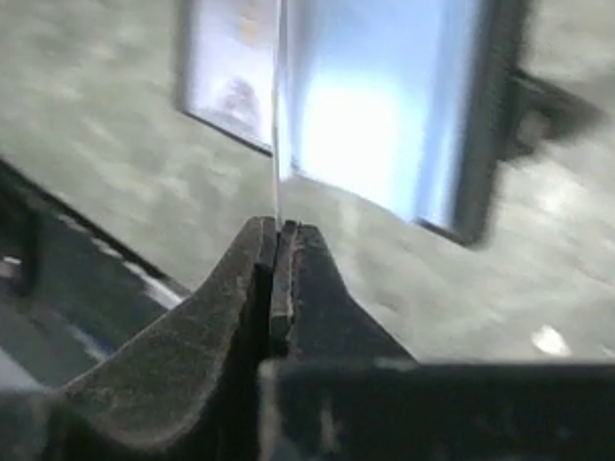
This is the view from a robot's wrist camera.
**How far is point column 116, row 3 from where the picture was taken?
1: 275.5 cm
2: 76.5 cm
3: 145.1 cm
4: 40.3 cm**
4

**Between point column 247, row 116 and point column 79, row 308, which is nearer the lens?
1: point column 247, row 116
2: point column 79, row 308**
1

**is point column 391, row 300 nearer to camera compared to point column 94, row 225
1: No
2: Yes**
2

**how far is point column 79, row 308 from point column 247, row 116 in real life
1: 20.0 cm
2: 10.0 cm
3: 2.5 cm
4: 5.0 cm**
1

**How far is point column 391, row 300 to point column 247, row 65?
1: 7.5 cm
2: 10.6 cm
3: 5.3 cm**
2

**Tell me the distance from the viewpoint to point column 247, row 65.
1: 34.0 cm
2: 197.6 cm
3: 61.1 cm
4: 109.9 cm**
1

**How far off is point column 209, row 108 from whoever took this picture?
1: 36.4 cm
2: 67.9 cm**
1

